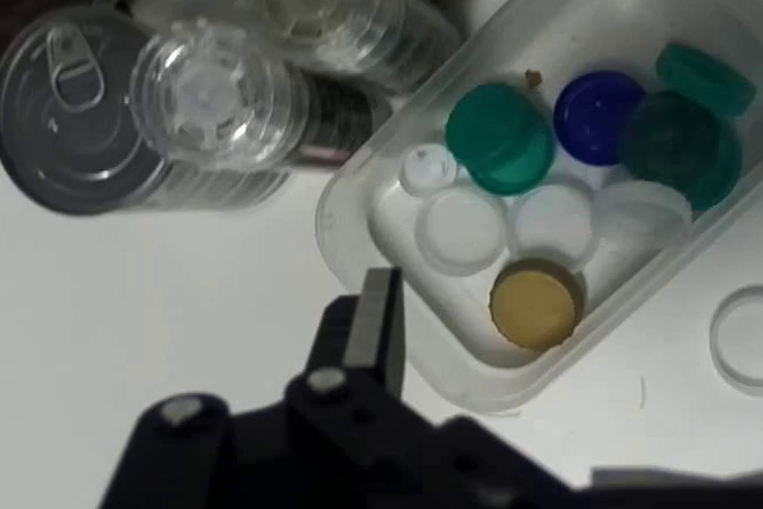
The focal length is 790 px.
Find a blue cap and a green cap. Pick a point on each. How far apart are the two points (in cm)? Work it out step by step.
Blue cap: at (599, 99), depth ~ 32.6 cm
Green cap: at (696, 75), depth ~ 31.2 cm
Difference in the image plane ~ 3.7 cm
Depth difference = 32.6 - 31.2 = 1.4 cm
Straight-line distance = sqrt(difference in the image plane**2 + depth difference**2) = sqrt(3.7**2 + 1.4**2) = 4.0 cm
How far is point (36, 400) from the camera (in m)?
0.401
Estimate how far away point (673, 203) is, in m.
0.310
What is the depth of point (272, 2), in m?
0.237
